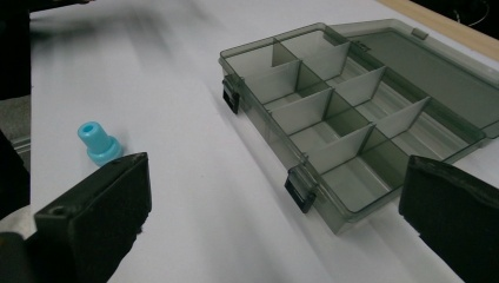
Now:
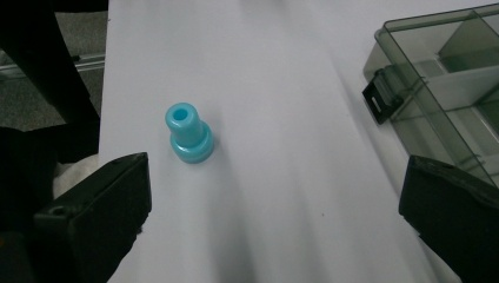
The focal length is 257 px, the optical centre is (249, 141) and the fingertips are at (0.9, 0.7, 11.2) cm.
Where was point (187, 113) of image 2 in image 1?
[92, 126]
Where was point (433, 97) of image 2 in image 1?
[247, 86]
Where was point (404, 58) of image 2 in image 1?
[232, 71]
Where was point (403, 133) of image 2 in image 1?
[252, 117]
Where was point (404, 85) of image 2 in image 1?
[234, 84]
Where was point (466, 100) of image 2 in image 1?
[277, 90]
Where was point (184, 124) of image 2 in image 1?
[90, 133]
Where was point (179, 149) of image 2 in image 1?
[94, 156]
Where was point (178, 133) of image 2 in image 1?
[90, 144]
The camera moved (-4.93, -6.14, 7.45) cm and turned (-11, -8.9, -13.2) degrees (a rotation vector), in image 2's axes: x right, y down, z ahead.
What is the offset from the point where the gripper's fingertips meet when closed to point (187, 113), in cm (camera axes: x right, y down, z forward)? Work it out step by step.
Same point in image 1: (92, 126)
Lens distortion: small
With the camera's turn undone = (92, 126) rotated by (11, 8.9, 13.2) degrees = (150, 48)
Parallax in y = 48 - 113 = -65 px
Pixels from centre = 48 - 141 = -93 px
Depth = (focal length × move down - pixels from centre × move ahead) / parallax = (257 × (-6.14) - (-93) × 7.45) / (-65) = (-1577.98 - (-692.85)) / (-65) = -885.13 / (-65) = 13.6 cm
Right of the camera = (x - centre x) × depth / focal length = (187 - 249) × 13.6 / 257 = -3.3 cm
Down from the camera = (y - centre y) × depth / focal length = (113 - 141) × 13.6 / 257 = -1.5 cm
From the fingertips = (right, down, depth) - fingertips = (-3.3, -1.5, 13.6) - (0.9, 0.7, 11.2) = (-4.2, -2.2, 2.4) cm
Would closing now pinch that exact spot? no
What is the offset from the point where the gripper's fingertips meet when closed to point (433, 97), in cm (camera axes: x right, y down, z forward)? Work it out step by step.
Same point in image 1: (247, 86)
Lens distortion: small
With the camera's turn undone = (247, 86) rotated by (11, 8.9, 13.2) degrees = (308, 36)
Parallax in x = 308 - 433 = -125 px
Pixels from centre = 308 - 249 = 59 px
Depth = (focal length × move right - pixels from centre × move ahead) / parallax = (257 × (-4.93) - 59 × 7.45) / (-125) = (-1267.01 - 439.55) / (-125) = -1706.56 / (-125) = 13.7 cm
Right of the camera ≈ 10.0 cm
Down from the camera ≈ -2.4 cm
From the fingertips = (right, down, depth) - fingertips = (10.0, -2.4, 13.7) - (0.9, 0.7, 11.2) = (9.1, -3.1, 2.5) cm
Would closing now pinch that exact spot? no
